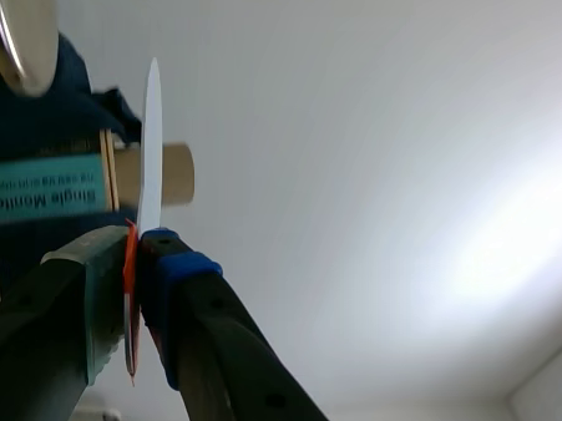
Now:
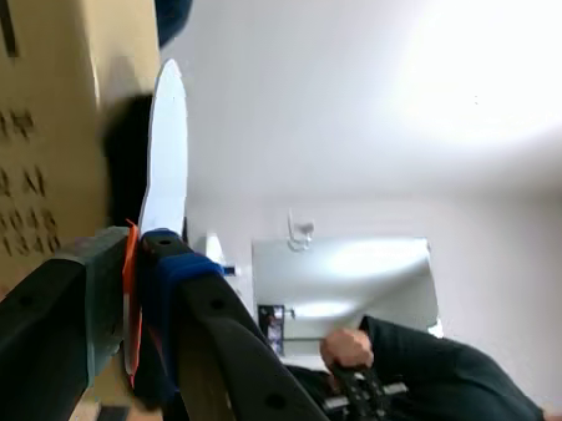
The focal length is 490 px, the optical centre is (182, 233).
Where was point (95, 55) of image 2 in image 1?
out of view
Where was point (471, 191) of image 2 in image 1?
[420, 399]
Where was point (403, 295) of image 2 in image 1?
out of view
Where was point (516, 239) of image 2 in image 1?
out of view
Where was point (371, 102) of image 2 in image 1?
[308, 329]
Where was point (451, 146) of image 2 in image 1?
[391, 361]
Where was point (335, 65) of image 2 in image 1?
[268, 300]
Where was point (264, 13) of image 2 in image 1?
hidden
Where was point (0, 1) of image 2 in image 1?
out of view
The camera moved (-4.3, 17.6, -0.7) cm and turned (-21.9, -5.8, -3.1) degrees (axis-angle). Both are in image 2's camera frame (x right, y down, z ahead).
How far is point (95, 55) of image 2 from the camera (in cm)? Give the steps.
Same point in image 1: out of view, so can't triangulate
Depth ~ 12.1 cm
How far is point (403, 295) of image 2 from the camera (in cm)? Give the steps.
Same point in image 1: out of view, so can't triangulate
Depth ~ 278.4 cm
